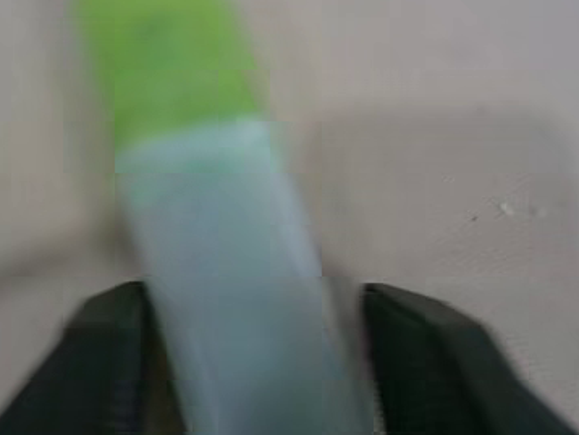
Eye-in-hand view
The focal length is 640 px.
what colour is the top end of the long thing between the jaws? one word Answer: Green
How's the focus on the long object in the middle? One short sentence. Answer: It's badly blurred, with soft edges and no readable detail.
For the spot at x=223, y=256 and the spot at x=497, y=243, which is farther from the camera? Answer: The spot at x=497, y=243.
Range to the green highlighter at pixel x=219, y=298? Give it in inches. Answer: 3.5 inches.
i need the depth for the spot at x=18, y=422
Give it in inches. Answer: 2.5 inches.
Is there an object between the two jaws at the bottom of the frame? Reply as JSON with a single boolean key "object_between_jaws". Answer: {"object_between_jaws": true}
